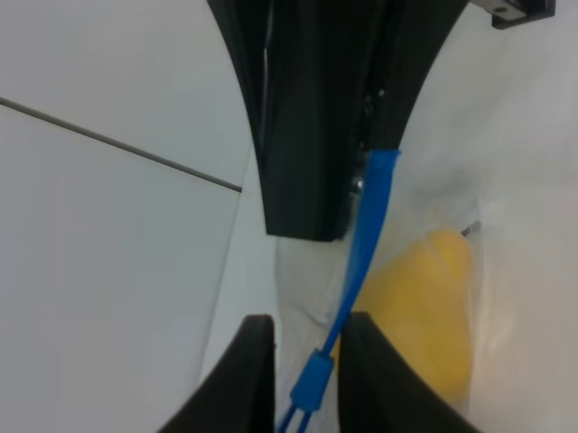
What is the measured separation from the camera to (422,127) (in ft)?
1.336

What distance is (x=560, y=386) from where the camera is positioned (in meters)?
0.258

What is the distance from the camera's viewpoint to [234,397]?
8.8 cm

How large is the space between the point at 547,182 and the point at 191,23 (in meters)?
0.463

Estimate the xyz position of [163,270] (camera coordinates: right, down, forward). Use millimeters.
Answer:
(-133, 51, 560)

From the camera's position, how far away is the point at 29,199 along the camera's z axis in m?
0.490

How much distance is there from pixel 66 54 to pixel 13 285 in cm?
22.3

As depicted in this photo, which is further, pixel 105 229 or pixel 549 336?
pixel 105 229

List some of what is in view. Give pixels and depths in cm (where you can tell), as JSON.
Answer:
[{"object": "strip", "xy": [366, 253]}, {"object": "blue slider", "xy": [312, 389]}, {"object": "yellow fruit", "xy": [424, 308], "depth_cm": 32.7}]

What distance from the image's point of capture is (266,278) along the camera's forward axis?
0.527 meters

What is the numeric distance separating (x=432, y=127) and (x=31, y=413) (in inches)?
15.72

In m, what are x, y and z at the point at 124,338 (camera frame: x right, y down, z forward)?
(-0.161, 0.113, 0.523)

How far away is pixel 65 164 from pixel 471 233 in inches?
14.68

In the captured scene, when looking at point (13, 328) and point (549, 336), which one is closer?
point (549, 336)

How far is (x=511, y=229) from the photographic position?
311 mm

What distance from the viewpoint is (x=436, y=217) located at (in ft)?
1.189

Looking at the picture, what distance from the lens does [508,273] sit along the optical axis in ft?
0.994

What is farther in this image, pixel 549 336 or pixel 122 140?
pixel 122 140
